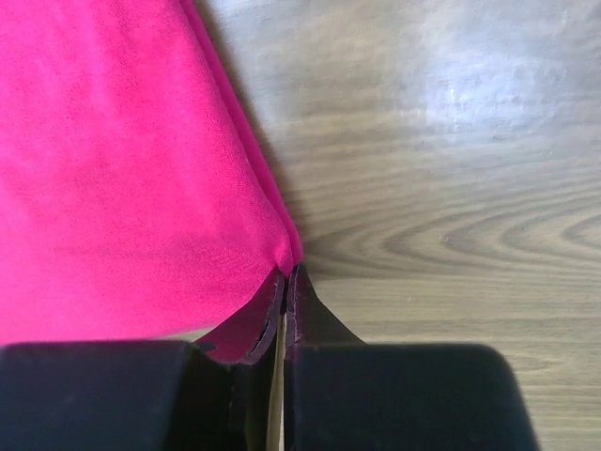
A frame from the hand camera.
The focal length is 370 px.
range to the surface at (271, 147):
12.0 centimeters
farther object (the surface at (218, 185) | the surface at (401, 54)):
the surface at (218, 185)
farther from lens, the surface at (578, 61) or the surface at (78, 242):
the surface at (78, 242)
